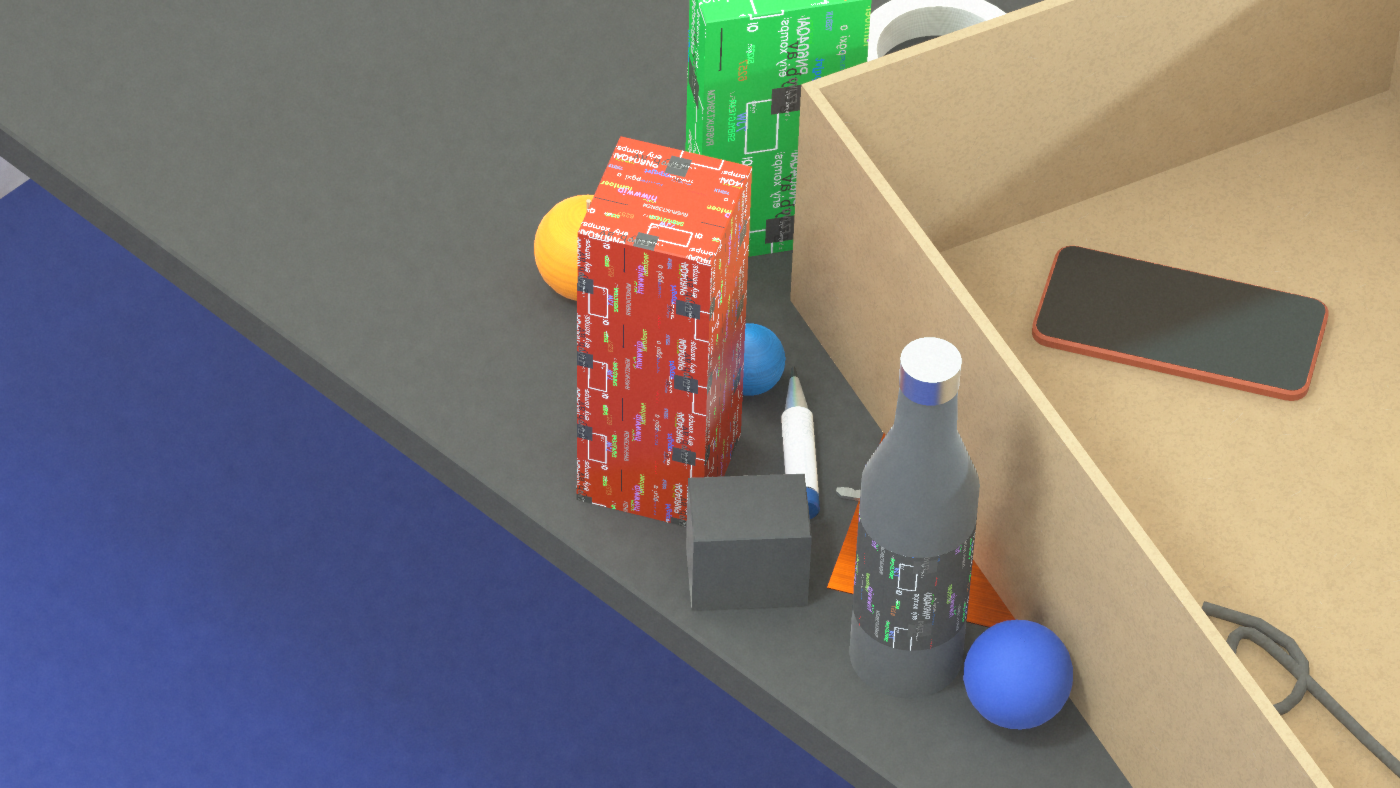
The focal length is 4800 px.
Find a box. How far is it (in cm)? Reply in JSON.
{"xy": [660, 327], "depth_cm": 247.2}
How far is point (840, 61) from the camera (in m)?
2.618
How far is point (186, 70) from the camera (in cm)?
280.9
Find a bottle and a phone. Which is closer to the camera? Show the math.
Bottle: at (916, 535), depth ~ 241.1 cm
Phone: at (1181, 322), depth ~ 267.7 cm
Comparison: 241.1 < 267.7
Closer: bottle
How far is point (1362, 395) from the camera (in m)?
2.654
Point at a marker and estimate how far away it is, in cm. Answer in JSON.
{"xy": [800, 441], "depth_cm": 260.4}
